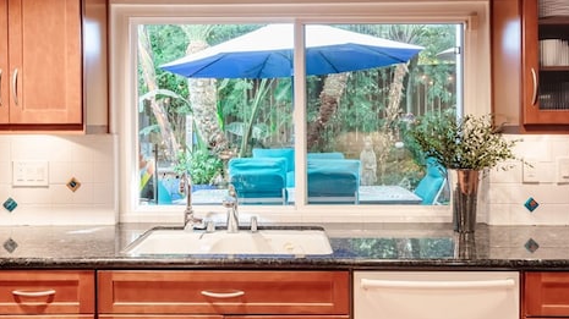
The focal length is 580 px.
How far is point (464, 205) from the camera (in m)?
2.523
